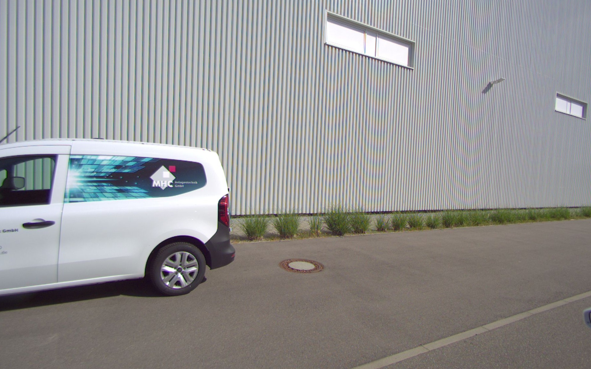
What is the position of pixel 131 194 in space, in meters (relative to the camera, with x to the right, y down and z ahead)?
(-1.87, 0.11, 3.57)

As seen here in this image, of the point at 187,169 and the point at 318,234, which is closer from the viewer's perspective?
the point at 187,169

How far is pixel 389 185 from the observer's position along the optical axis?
39.9 ft

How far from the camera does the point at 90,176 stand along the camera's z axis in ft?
11.1

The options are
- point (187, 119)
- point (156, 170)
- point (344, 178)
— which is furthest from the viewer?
point (344, 178)

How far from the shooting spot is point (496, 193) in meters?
15.9

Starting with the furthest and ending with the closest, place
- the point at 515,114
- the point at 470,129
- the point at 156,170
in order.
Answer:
the point at 515,114
the point at 470,129
the point at 156,170

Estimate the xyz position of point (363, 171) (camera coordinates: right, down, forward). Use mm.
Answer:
(2480, -449, 11449)

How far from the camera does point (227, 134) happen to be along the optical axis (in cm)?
890

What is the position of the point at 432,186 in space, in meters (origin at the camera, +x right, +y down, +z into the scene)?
(5.92, 0.09, 13.46)

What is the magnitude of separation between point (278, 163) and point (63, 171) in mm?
6760

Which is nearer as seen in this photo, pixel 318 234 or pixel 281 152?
pixel 318 234

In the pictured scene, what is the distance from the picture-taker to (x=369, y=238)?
7.35m

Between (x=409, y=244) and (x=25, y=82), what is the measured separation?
9.05 metres

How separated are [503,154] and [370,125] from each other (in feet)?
29.9

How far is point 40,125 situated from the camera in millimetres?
6825

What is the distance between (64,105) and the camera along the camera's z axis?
23.1 ft

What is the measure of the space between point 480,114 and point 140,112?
14607mm

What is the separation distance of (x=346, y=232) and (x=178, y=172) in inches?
203

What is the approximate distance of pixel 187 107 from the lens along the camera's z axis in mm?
8357

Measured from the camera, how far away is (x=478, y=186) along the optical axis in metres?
15.1

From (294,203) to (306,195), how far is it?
0.51 meters

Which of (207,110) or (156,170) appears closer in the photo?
(156,170)
